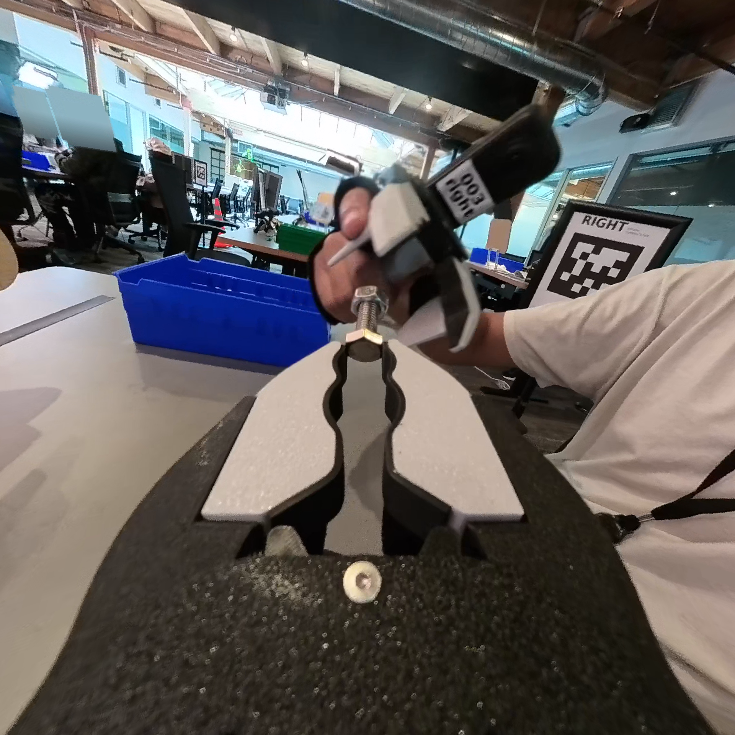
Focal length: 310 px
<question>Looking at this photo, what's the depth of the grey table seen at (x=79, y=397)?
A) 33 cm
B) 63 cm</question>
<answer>A</answer>
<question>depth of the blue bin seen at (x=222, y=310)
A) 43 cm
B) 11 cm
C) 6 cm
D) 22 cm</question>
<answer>A</answer>
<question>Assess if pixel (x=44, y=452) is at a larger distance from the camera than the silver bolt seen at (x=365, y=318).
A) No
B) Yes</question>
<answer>B</answer>
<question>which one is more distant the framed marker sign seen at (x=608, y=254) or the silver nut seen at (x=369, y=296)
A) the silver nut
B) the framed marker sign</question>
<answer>B</answer>
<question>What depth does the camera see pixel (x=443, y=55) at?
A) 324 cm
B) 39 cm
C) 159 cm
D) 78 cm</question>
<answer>A</answer>
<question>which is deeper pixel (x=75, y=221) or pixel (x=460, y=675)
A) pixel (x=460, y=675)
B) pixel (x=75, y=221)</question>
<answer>B</answer>
